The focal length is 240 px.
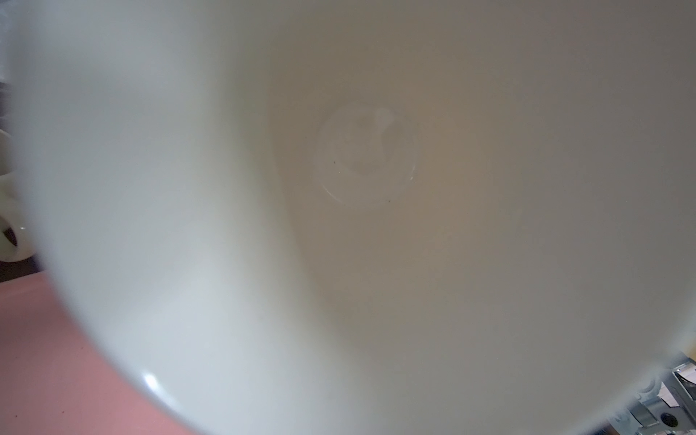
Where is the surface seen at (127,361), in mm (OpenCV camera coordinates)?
(-47, 29, 52)

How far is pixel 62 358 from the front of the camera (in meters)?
0.218

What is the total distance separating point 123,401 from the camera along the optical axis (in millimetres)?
227

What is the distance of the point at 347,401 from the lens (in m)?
0.065

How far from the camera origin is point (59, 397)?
0.668 ft

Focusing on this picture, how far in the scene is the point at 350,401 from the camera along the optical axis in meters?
0.066

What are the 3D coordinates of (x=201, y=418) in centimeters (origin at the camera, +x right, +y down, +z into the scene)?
(-3.1, 4.1, 5.3)

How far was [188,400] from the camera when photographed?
0.176 ft

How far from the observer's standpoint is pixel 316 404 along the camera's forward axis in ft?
0.207

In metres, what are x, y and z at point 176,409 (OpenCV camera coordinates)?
(-0.036, 0.038, 0.052)

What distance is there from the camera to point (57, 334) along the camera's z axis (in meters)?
0.226

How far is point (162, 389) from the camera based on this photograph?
0.053 metres
